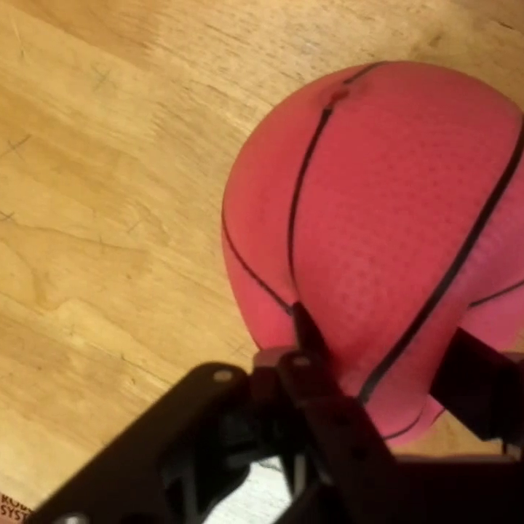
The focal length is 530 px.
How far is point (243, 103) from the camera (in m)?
0.24
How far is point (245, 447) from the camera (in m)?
0.12
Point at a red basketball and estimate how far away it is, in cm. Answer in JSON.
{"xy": [394, 206], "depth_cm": 12.9}
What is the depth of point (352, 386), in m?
0.14
